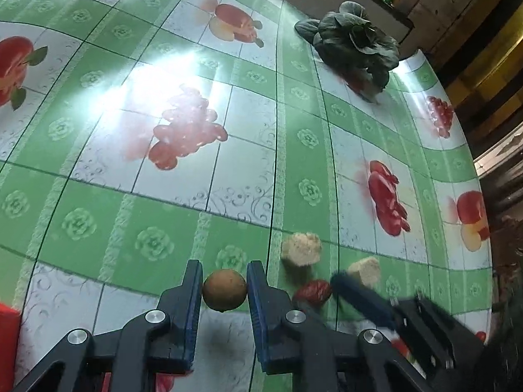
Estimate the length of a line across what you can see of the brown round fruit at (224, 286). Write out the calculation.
Physical span: about 2.0 cm
Edges: (224, 269), (224, 311)
Span in pixels = 311 - 269 = 42 px
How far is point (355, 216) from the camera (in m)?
0.204
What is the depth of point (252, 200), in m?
0.180
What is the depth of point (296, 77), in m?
0.270
